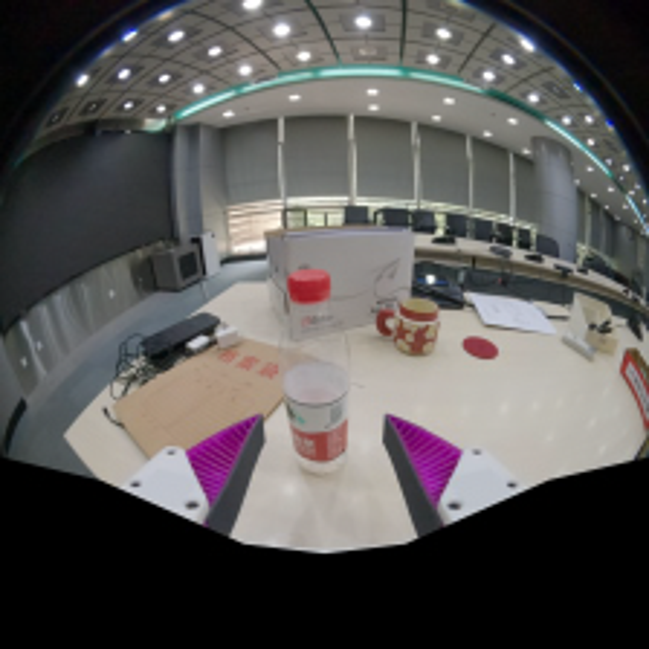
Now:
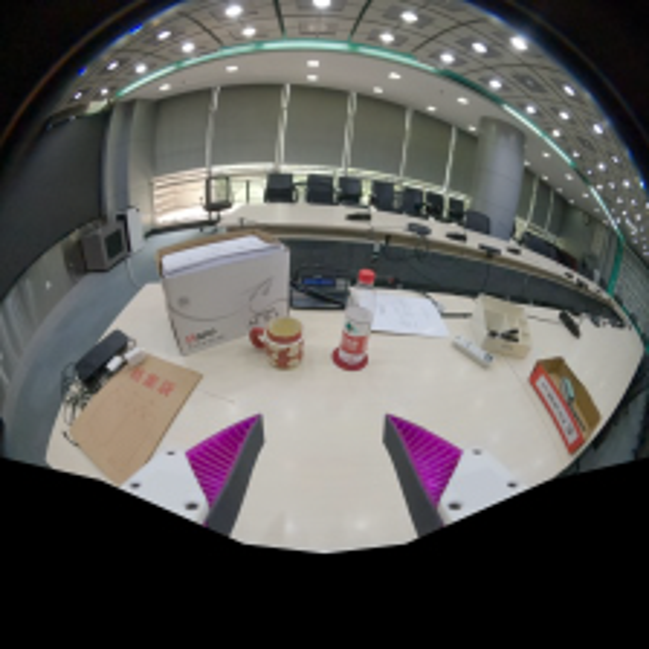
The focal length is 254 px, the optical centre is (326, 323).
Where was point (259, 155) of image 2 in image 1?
[333, 187]
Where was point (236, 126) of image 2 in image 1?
[307, 158]
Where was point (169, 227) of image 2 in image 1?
[246, 256]
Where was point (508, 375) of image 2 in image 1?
[605, 366]
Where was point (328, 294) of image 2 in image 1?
[445, 291]
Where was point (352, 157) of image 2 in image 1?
[423, 190]
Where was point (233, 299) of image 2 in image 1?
[358, 278]
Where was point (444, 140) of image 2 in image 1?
[504, 167]
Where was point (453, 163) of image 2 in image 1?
[516, 190]
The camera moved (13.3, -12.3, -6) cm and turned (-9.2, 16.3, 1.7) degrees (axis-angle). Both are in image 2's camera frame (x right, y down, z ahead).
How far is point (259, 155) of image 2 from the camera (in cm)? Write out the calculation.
Match in image 1: (333, 187)
Lens distortion: too large to triangulate
Estimated depth ≈ 402.1 cm
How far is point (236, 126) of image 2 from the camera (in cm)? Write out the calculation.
Match in image 1: (307, 158)
Lens distortion: too large to triangulate
Estimated depth ≈ 350.6 cm
